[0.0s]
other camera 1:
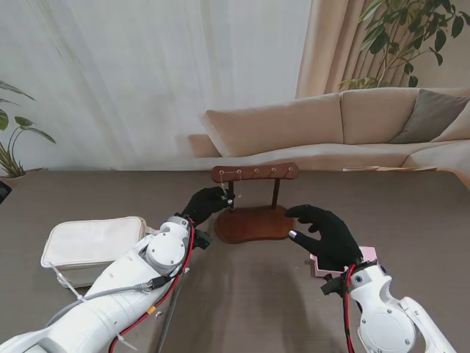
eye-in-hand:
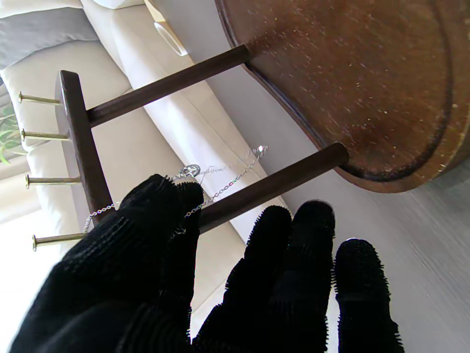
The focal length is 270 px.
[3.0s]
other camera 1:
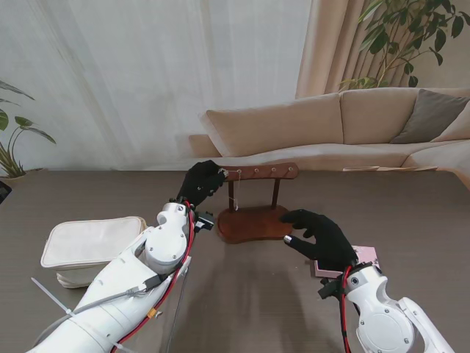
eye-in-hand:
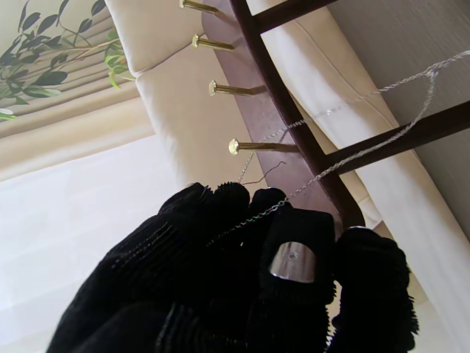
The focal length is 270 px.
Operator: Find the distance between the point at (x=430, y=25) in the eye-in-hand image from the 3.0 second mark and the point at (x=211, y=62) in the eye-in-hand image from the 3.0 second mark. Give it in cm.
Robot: 28.6 cm
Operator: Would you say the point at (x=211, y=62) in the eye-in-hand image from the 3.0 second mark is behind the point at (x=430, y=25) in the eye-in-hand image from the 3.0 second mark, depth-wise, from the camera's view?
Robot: yes
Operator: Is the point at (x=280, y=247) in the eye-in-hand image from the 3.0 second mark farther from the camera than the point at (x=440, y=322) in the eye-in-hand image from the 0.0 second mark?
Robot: no
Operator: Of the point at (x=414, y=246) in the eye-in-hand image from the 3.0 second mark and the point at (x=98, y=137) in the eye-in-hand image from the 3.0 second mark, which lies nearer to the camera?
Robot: the point at (x=414, y=246) in the eye-in-hand image from the 3.0 second mark
